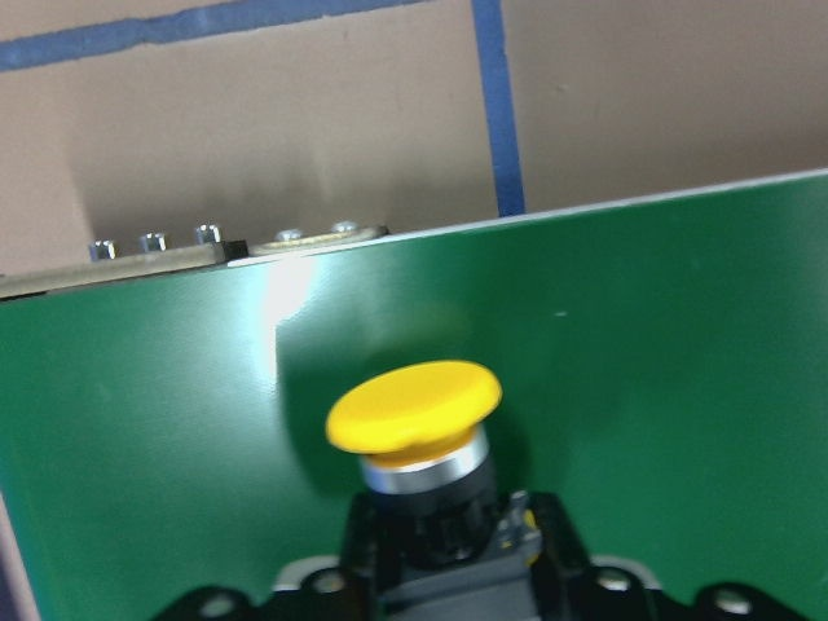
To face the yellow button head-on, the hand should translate 13 millimeters to the left and 38 millimeters up.
